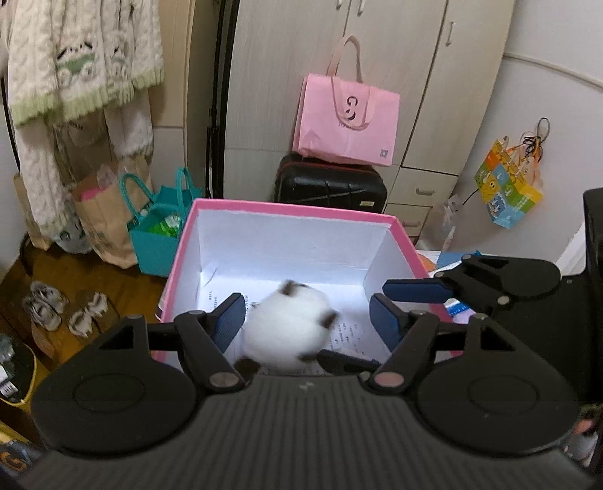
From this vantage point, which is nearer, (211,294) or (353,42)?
(211,294)

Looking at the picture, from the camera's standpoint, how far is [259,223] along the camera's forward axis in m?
0.273

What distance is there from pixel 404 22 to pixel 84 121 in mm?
1255

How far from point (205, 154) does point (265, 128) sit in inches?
15.98

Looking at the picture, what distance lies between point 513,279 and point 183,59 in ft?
3.579

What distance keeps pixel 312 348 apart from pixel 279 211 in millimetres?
131

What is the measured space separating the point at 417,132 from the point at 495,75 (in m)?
0.477

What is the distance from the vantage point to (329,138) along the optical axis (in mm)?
837

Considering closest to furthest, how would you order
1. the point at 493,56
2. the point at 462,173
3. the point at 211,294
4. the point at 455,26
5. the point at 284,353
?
the point at 284,353
the point at 211,294
the point at 455,26
the point at 493,56
the point at 462,173

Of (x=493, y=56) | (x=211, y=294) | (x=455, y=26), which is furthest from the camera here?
(x=493, y=56)

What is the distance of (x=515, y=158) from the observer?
75.7cm

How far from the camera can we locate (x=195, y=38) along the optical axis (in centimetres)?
78.6

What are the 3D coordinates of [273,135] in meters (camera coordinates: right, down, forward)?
(-0.110, -0.342, 0.948)

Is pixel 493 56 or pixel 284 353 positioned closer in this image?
pixel 284 353

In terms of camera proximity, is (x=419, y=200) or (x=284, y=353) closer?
(x=284, y=353)

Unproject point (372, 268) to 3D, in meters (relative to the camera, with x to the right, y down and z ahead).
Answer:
(0.080, 0.043, 0.326)

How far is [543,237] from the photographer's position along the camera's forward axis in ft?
2.278

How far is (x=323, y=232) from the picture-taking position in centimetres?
28.8

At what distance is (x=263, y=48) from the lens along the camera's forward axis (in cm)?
74.5

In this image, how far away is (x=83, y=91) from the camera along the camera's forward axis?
1.545 feet

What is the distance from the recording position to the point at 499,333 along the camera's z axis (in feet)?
0.243

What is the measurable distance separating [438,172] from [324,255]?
106.4 cm

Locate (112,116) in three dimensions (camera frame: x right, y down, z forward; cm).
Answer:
(-68.0, -41.2, 76.2)
